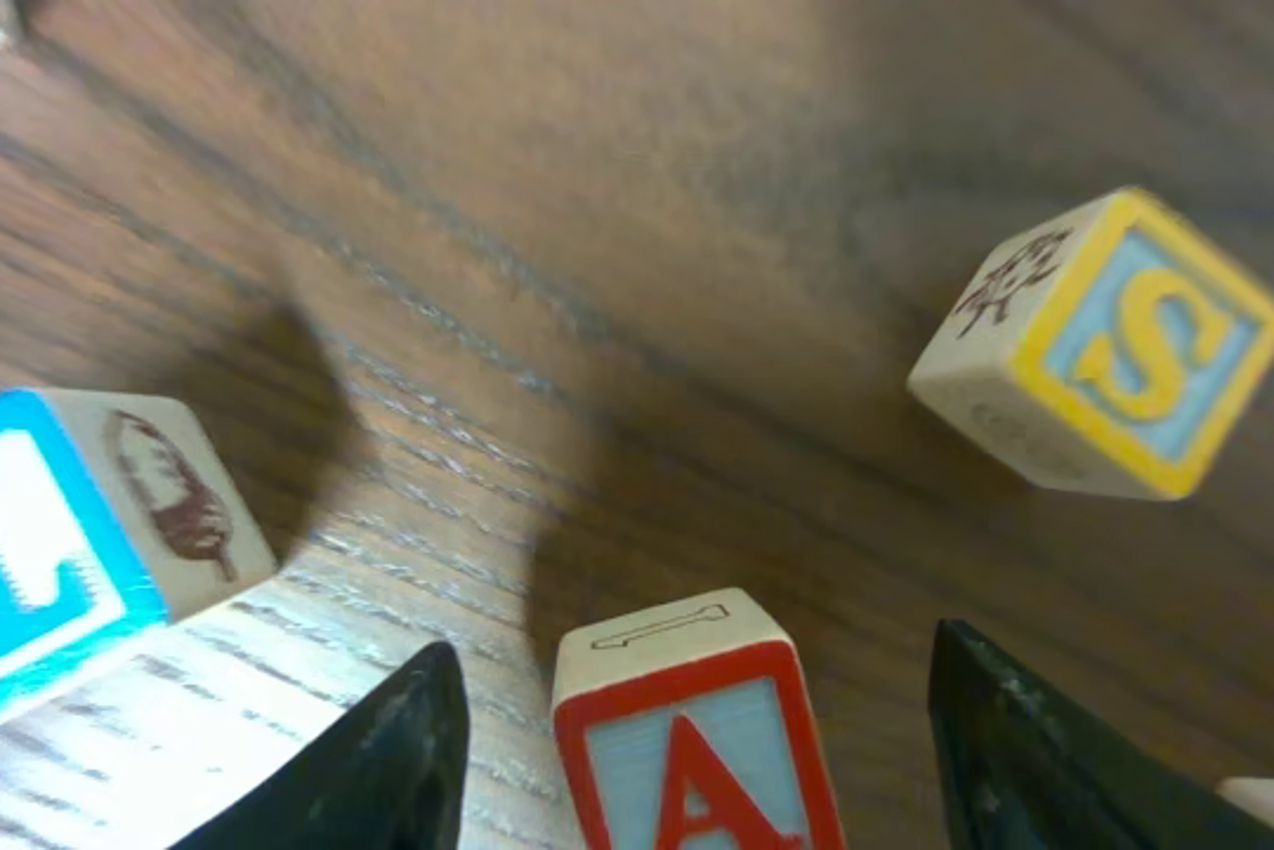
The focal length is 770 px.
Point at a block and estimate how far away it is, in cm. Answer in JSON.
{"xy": [683, 711], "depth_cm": 8.8}
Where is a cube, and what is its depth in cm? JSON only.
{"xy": [97, 539], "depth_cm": 8.1}
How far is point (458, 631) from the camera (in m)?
0.12
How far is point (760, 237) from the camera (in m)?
0.12
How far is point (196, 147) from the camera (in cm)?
11.2
